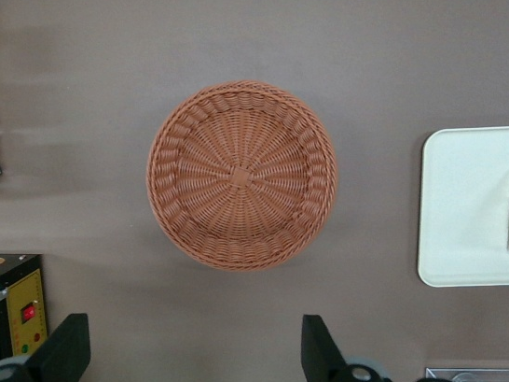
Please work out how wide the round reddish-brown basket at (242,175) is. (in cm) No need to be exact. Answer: Approximately 29 cm.
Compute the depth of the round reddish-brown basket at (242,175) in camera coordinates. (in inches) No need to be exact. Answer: Approximately 23 in.
